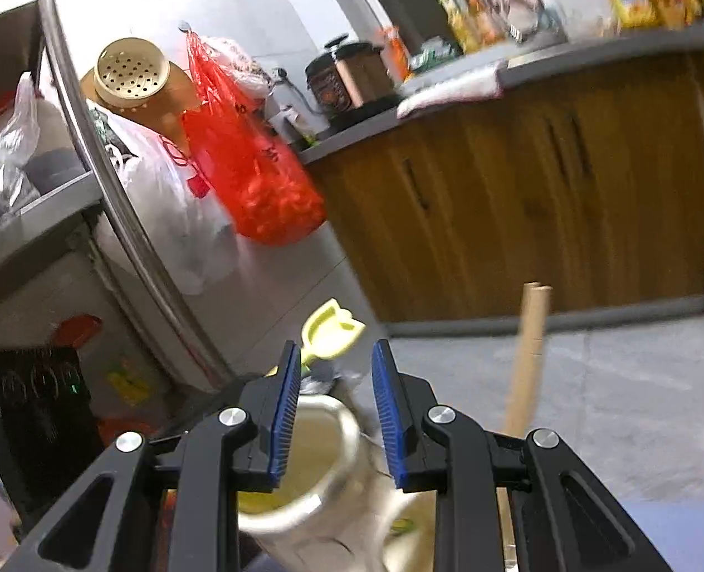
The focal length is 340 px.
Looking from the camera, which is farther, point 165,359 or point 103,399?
point 165,359

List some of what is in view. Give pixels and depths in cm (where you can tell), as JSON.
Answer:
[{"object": "wooden chopsticks", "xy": [527, 366], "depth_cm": 11.7}, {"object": "yellow-green utensil", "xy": [332, 330], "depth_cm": 14.9}, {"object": "cream jar", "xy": [307, 478]}, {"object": "patterned blue cloth", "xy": [699, 544]}, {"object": "metal shelf rack", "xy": [94, 140], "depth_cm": 31.3}, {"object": "red bag", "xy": [254, 177], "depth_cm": 80.8}]

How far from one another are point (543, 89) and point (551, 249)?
0.418 m

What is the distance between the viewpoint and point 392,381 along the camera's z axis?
9.7 centimetres

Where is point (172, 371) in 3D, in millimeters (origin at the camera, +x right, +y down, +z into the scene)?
(-410, 203, 697)

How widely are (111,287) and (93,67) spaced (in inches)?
22.48

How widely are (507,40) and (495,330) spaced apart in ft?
3.519

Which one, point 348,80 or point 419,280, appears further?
point 419,280

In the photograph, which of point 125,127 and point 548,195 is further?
point 548,195

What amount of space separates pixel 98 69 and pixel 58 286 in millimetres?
524

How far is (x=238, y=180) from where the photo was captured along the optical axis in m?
0.771

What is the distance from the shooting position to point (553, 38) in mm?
753

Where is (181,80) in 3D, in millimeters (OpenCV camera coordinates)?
(-468, -567, 737)

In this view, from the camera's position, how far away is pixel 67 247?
0.531 meters

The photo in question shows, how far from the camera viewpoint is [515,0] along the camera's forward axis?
70.0cm

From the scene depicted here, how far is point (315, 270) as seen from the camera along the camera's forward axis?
43.36 inches

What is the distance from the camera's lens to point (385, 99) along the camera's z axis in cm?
96.1

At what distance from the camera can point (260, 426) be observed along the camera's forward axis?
0.075 m
